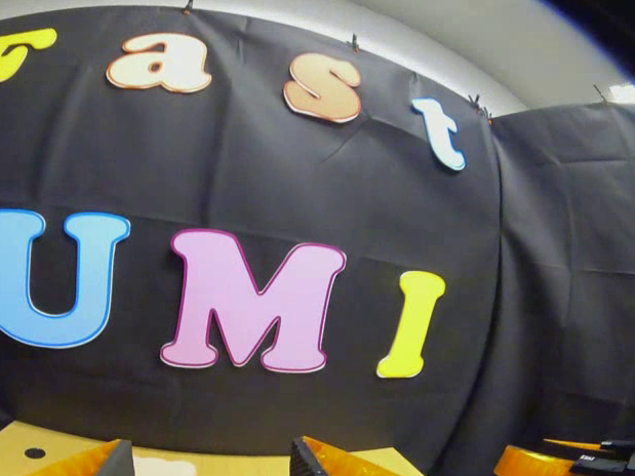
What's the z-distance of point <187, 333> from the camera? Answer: It's roughly 54.3 cm from the lens.
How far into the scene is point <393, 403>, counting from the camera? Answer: Close to 73.1 cm.
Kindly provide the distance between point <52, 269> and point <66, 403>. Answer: Around 34.0 cm.
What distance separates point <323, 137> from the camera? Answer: Estimated at 69.3 cm.
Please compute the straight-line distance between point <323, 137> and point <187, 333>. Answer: I'd say 53.9 cm.
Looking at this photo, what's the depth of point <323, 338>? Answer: I'd say 65.7 cm.
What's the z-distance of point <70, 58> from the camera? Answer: 48.1 cm.
